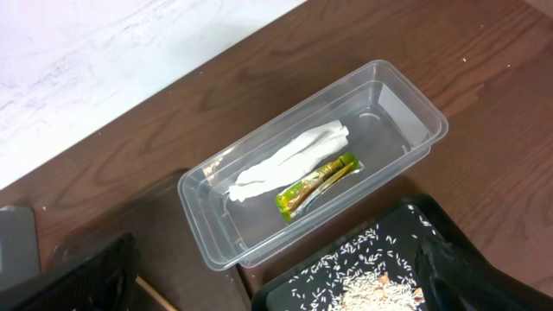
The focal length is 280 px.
Prompt: Looking at this frame, should the TCP go left to align with the wrapper at (315, 183)?
Response: no

Prompt: How big is the sideways gap from the hand to the tissue at (289, 160), and which way?
Response: Just about 2.1 centimetres right.

